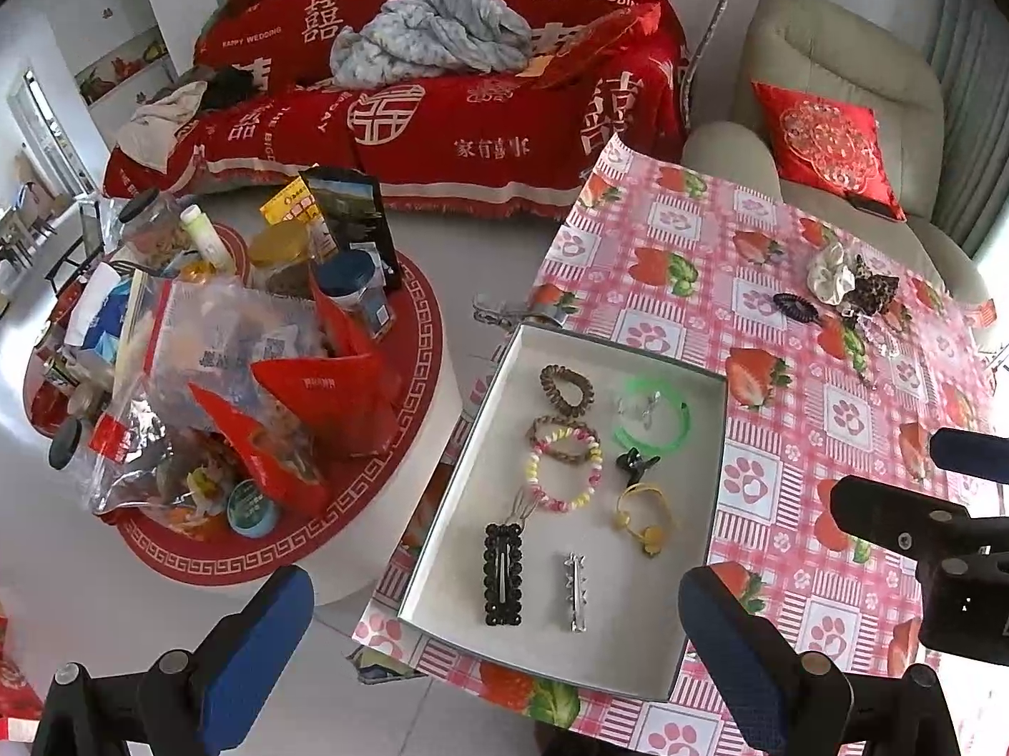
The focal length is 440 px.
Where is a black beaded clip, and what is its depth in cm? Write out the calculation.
Location: (504, 539)
Endpoints: (496, 625), (513, 503)
Span in pixels = sqrt((513 - 496)**2 + (625 - 503)**2) = 123 px
Physical span ~ 10.1 cm
Depth = focal length * physical span / span in pixels = 440 * 10.1 / 123 = 36.1 cm
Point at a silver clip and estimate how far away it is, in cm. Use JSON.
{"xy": [576, 584], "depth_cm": 32.9}
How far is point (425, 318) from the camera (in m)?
0.735
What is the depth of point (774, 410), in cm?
39.1
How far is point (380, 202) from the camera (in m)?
0.589
